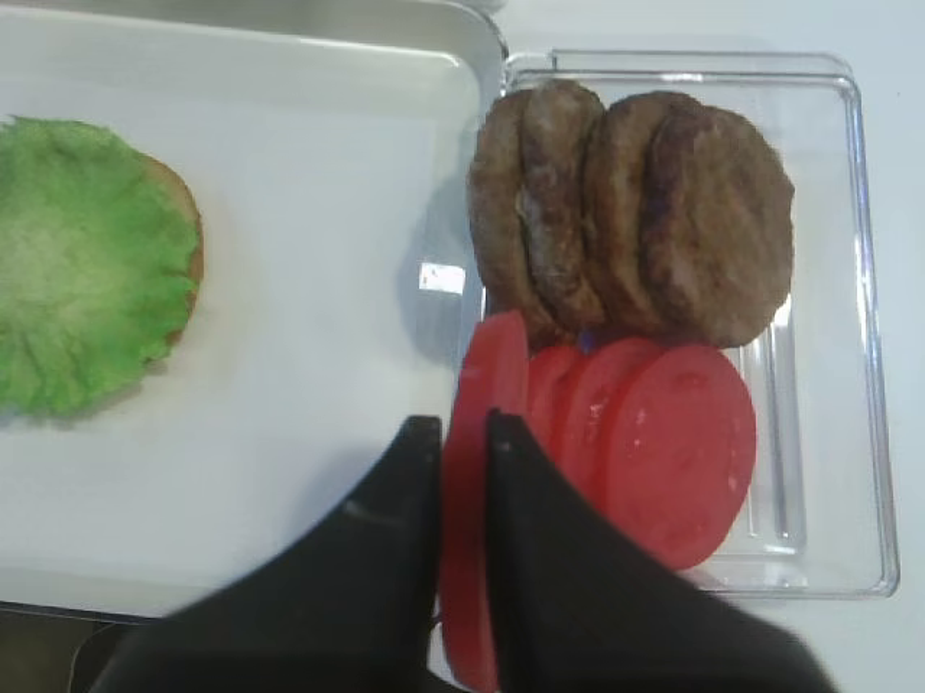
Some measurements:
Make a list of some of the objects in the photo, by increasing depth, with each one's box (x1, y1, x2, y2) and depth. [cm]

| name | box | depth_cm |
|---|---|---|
| brown meat patty | [468, 91, 567, 346] | 22.1 |
| brown meat patty | [520, 79, 606, 332] | 22.8 |
| brown meat patty | [584, 92, 701, 335] | 23.9 |
| brown meat patty | [640, 107, 793, 348] | 25.7 |
| green lettuce leaf | [0, 118, 199, 416] | 27.4 |
| brown meat patty | [145, 156, 205, 344] | 28.0 |
| clear plastic container | [506, 52, 899, 598] | 29.0 |
| white tray | [0, 3, 504, 615] | 30.3 |

